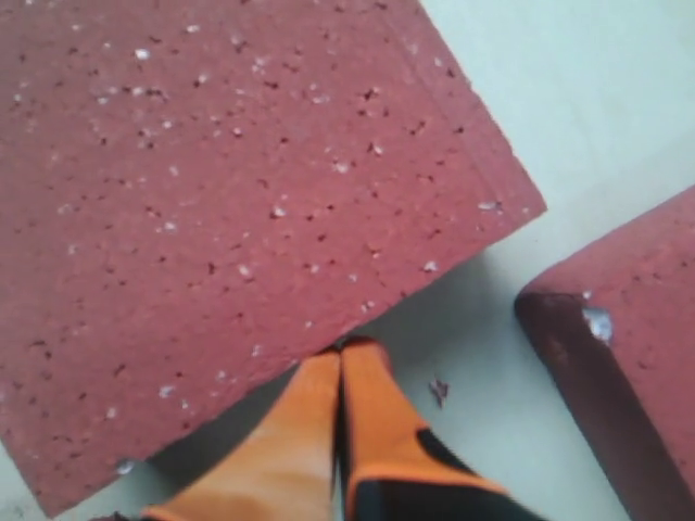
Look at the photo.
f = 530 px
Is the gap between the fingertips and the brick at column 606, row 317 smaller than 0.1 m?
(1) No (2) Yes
2
